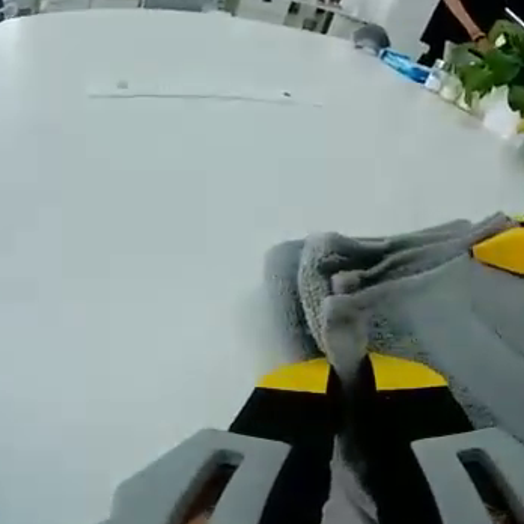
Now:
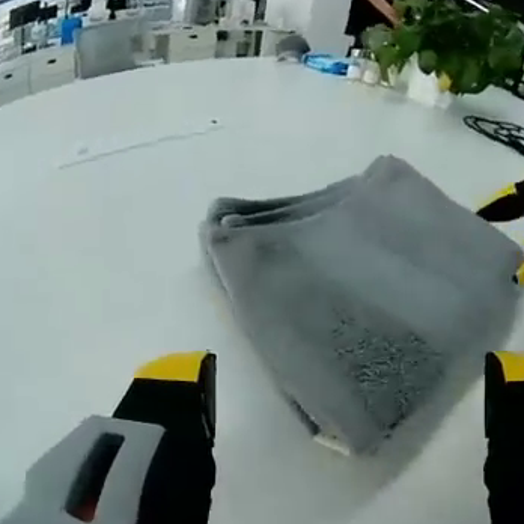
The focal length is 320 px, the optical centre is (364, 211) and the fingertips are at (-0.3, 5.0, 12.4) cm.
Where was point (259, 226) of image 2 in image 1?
[371, 288]
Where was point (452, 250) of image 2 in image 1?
out of view
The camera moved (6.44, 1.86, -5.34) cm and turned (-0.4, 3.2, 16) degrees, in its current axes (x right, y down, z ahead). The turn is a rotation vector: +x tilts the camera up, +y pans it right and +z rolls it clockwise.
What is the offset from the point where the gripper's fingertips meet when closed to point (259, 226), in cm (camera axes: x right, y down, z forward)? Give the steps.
Match in image 1: (371, 288)
Lens distortion: small
Without the rotation = (371, 288) rotated by (0.4, -3.2, -16) degrees = (374, 283)
Shift in x = 374 − 259 = 115 px
Pixels from centre = 374 − 364 = 10 px
Depth = (focal length × move right − pixels from centre × move ahead) / shift = (320 × 6.44 − 10 × (-5.34)) / 115 = (2060.8 − (-53.4)) / 115 = 2114.2 / 115 = 18.4 cm
Right of the camera ≈ -6.2 cm
Down from the camera ≈ 0.9 cm
Offset = (right, down, depth) − fingertips = (-6.2, 0.9, 18.4) − (-0.3, 5.0, 12.4) = (-5.9, -4.1, 6.0) cm
Is that point where the fingertips would close? no
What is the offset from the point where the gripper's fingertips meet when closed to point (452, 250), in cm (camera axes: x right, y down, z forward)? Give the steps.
Match in image 1: out of view, so can't triangulate
Depth by eye ≈ 20.2 cm
Right of the camera ≈ 5.8 cm
Down from the camera ≈ 2.6 cm
Offset = (right, down, depth) − fingertips = (5.8, 2.6, 20.2) − (-0.3, 5.0, 12.4) = (6.1, -2.4, 7.8) cm
Is that point where the fingertips would close? no
